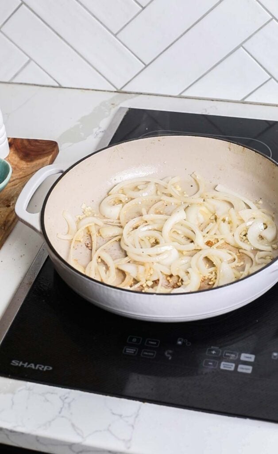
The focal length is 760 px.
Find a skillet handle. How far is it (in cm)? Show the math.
Pixel: (30, 193)
Endpoints: (22, 222), (52, 164)
Apparent span = √((52 - 22)² + (222 - 164)²) = 65 px
Physical span ≈ 7.4 cm
Depth = focal length · physical span / apparent span = 760 · 7.4 / 65 = 86.5 cm
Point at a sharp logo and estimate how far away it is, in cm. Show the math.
Pixel: (30, 365)
Endpoints: (11, 362), (52, 369)
Apparent span = √((52 - 11)² + (369 - 362)²) = 42 px
Physical span ≈ 4.2 cm
Depth = focal length · physical span / apparent span = 760 · 4.2 / 42 = 76.0 cm
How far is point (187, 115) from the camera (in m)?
1.136
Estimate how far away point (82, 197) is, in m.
0.953
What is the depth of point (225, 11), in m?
1.079
